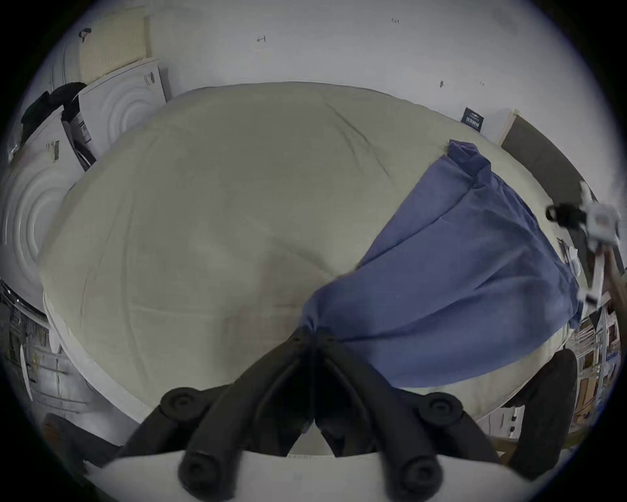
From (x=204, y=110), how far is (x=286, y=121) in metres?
0.32

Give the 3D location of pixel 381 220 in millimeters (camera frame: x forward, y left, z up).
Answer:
(187, -72, 33)

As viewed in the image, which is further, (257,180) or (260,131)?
(260,131)

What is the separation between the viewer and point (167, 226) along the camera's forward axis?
0.547 feet

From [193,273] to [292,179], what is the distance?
149mm

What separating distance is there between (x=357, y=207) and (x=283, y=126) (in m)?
0.23

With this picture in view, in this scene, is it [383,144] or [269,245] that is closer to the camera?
[269,245]

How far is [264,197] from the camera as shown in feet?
0.63

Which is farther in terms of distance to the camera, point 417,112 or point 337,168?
point 417,112

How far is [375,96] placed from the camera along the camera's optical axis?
57.7 centimetres

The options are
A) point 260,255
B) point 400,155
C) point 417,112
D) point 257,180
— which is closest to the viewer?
point 260,255

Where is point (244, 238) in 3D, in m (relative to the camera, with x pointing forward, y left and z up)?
(0.166, 0.065, 0.013)

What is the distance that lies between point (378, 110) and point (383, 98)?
328 mm

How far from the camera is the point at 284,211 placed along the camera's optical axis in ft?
0.60

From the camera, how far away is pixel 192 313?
0.426 feet

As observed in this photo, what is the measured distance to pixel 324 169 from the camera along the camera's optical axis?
222 millimetres

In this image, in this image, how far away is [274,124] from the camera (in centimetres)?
29.3

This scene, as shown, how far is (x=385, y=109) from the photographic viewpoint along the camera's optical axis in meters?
0.44

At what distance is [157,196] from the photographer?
0.19 m

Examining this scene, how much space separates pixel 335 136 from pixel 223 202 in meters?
0.21

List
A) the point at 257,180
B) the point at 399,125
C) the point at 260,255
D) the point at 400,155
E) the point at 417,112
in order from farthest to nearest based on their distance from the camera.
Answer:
the point at 417,112
the point at 399,125
the point at 400,155
the point at 257,180
the point at 260,255

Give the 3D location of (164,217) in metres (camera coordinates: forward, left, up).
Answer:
(0.173, 0.178, 0.041)

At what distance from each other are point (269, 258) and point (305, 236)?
0.04m
